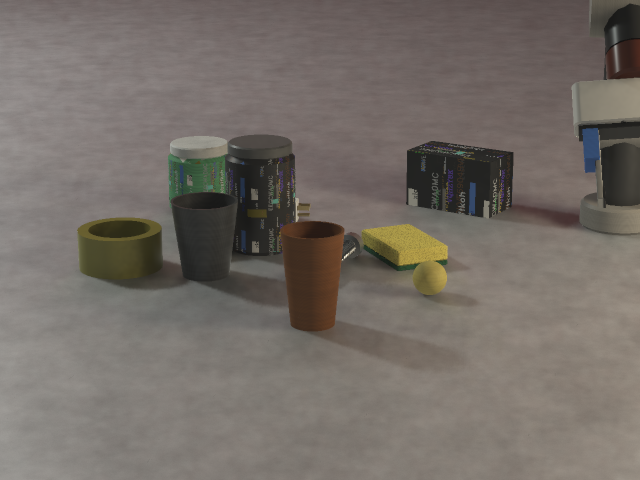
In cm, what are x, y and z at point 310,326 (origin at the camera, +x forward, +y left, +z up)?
(156.2, 1.0, -9.3)

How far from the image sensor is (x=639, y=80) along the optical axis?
1.538 metres

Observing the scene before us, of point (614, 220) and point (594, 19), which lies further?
point (614, 220)

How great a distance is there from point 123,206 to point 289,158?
34.4cm

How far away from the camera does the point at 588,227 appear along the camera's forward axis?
1.928 m

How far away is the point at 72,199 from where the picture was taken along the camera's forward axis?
2.084m

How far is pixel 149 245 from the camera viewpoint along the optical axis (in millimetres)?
1743

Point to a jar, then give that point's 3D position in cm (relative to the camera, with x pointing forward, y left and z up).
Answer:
[261,191], at (179.4, 7.2, 6.0)

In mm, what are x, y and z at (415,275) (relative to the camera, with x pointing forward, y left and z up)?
(1667, -110, -41)

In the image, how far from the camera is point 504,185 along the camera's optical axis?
2010 millimetres

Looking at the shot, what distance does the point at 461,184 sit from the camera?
1.996m

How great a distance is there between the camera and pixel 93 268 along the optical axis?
5.708 ft

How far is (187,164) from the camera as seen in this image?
77.66 inches

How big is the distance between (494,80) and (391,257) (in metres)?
1.270

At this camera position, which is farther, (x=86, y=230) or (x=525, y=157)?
(x=525, y=157)

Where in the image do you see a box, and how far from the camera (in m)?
(459, 179), 1.996 m

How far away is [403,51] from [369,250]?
1.546 metres

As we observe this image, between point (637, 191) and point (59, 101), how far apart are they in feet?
4.148

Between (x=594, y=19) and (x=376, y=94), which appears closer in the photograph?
(x=594, y=19)
